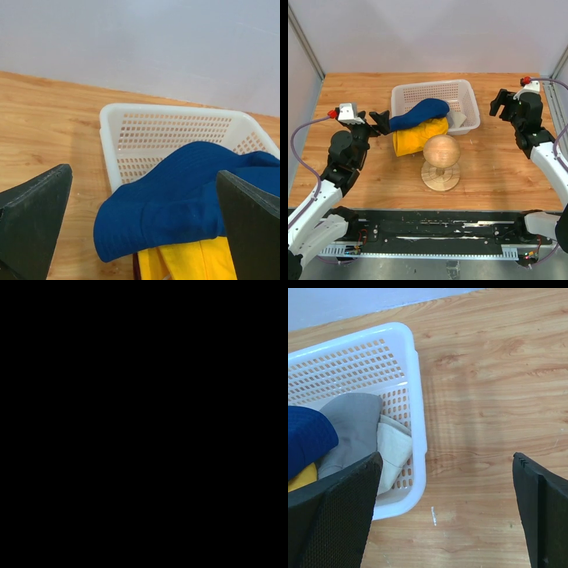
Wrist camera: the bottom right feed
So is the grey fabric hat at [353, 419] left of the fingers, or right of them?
Left.
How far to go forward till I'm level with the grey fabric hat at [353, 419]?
0.170 m.
